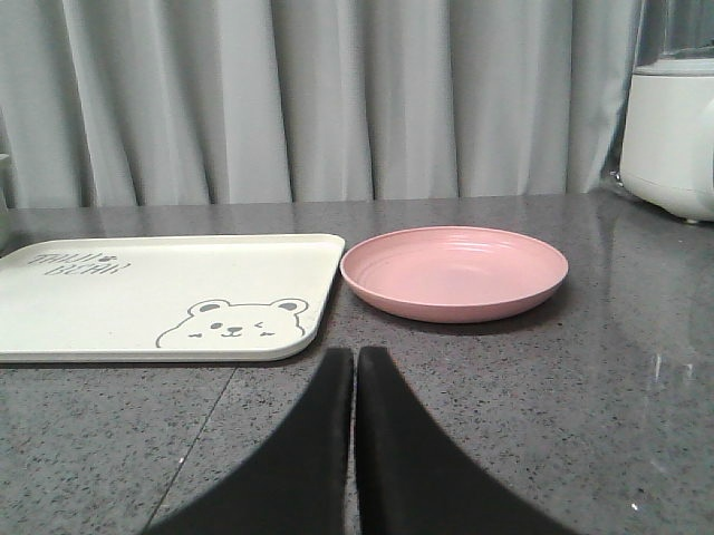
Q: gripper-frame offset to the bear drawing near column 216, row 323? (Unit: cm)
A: Shift 11.2 cm to the left, 15.0 cm down and 30.3 cm forward.
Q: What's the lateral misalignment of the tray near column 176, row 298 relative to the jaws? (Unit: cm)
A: 16.2 cm to the left, roughly.
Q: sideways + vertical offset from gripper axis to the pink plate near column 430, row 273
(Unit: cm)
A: The alignment correction needed for the pink plate near column 430, row 273 in gripper coordinates is 7.4 cm to the right and 14.0 cm down.
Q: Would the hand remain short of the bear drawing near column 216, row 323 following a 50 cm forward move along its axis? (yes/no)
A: no
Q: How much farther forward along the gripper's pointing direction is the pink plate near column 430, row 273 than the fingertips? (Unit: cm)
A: Looks like 38.2 cm.
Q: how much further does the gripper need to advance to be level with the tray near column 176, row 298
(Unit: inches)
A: Approximately 14.2 in.
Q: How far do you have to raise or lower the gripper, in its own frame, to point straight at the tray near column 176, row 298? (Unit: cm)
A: The gripper's vertical error to the tray near column 176, row 298, expressed in its own frame, is 15.4 cm down.
